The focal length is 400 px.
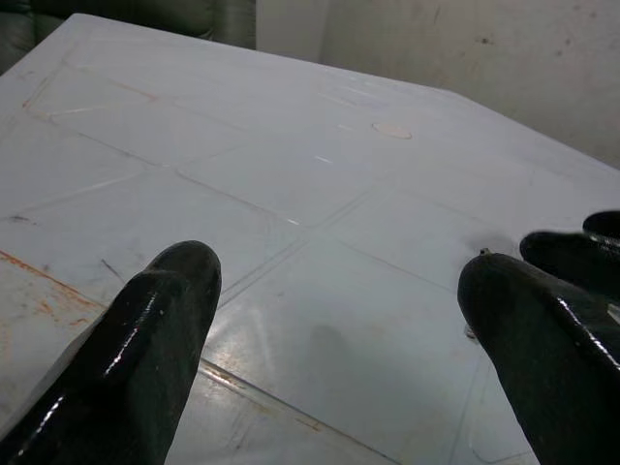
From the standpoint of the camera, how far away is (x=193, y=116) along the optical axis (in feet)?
1.169

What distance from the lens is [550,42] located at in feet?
2.772

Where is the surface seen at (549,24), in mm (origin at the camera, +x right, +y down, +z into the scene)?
(505, -439, 845)

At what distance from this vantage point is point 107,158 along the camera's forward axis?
0.255 meters

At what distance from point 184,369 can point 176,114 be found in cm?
31.9

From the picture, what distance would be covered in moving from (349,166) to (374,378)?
0.215 meters

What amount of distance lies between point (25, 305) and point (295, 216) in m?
0.143

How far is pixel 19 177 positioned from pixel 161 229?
0.087 m

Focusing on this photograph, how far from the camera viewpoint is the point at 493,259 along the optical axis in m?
0.094

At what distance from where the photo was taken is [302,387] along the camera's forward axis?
14.3cm

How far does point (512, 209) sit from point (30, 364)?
342mm

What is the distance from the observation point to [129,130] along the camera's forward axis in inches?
11.79

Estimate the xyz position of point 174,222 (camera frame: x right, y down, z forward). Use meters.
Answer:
(-0.075, -0.003, 0.212)

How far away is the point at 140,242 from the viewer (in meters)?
0.191

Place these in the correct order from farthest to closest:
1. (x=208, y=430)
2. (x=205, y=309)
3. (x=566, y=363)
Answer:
1. (x=208, y=430)
2. (x=205, y=309)
3. (x=566, y=363)

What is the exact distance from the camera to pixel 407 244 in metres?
0.247

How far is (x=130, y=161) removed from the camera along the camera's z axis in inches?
10.16

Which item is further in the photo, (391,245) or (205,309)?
(391,245)

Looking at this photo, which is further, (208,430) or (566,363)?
(208,430)

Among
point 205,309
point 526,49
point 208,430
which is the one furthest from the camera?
point 526,49

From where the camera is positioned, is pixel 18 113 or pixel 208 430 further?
pixel 18 113

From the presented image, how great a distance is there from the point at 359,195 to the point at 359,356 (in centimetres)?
15.2

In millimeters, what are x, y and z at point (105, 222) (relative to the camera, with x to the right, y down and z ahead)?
(-106, -3, 198)
